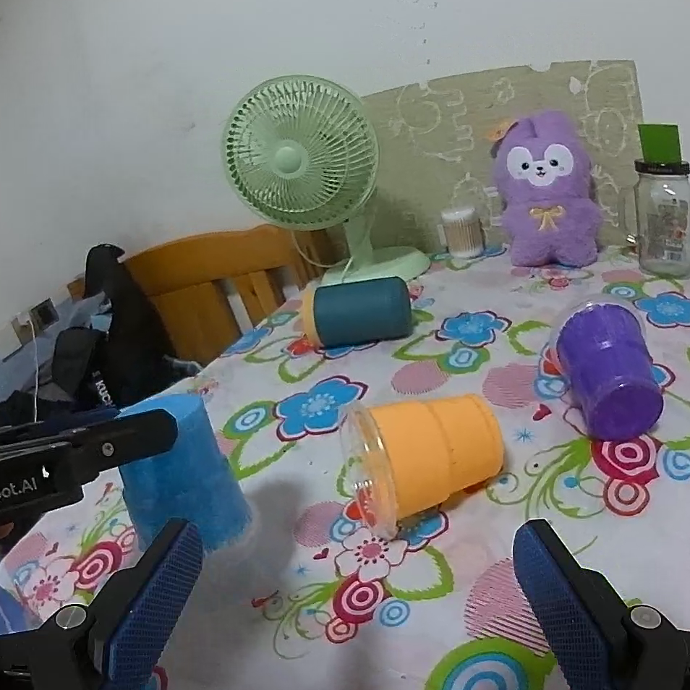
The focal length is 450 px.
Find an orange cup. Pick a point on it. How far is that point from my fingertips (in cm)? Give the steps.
Where the fingertips would meet: at (361, 527), depth: about 12.9 cm
Orange cup: at (418, 450), depth: about 22.4 cm
Ahead = object depth - fingertip depth = 22.4 - 12.9 = 9.5 cm
Right of the fingertips: about 2.9 cm
Down from the fingertips: about -1.4 cm
Straight-line distance = sqrt(ahead^2 + right^2 + down^2) = sqrt(9.5^2 + 2.9^2 + (-1.4)^2) = 10.0 cm
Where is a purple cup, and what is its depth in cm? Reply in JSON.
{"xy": [603, 355], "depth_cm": 24.6}
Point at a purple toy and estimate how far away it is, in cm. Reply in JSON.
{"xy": [550, 218], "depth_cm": 49.4}
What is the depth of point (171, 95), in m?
0.70
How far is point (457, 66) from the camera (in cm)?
50.1
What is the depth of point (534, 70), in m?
0.46
